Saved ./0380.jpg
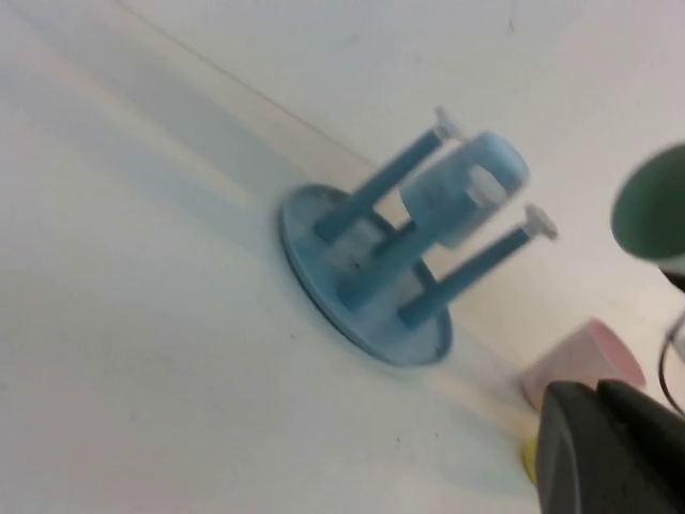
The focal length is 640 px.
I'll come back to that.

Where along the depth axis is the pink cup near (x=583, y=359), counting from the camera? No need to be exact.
~59 centimetres
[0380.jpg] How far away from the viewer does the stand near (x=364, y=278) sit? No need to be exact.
~49 centimetres
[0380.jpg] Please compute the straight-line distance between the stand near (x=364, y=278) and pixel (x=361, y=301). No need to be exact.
~2 centimetres
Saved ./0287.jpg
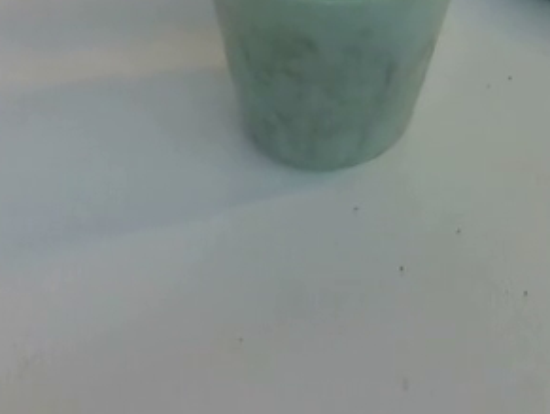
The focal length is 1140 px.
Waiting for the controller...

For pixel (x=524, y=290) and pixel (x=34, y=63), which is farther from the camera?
pixel (x=34, y=63)
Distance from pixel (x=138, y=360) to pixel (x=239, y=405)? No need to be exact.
~3 centimetres
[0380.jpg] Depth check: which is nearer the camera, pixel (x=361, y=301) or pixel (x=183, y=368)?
pixel (x=183, y=368)
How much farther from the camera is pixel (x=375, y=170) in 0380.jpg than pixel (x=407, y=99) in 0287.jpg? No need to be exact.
36 centimetres
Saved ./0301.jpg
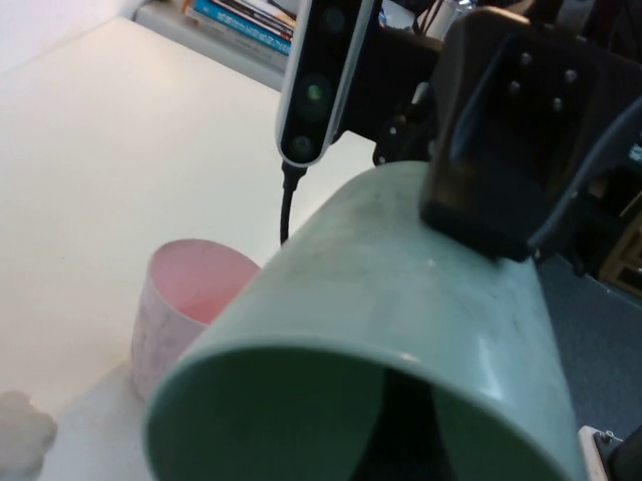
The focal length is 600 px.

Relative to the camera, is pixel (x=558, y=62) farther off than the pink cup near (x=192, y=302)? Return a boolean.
false
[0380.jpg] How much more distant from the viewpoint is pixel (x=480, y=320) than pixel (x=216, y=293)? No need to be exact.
~28 centimetres
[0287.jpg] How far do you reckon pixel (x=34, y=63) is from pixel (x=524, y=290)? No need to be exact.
~20 centimetres
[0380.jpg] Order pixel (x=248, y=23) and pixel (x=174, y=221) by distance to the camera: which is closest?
pixel (x=174, y=221)
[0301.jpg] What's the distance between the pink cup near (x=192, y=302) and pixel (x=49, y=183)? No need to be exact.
~23 centimetres
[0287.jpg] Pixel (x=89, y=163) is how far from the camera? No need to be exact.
~40 centimetres
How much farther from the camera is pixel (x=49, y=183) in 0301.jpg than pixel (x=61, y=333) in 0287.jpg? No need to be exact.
20 centimetres
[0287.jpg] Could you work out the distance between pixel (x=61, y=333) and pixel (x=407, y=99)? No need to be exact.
~13 centimetres
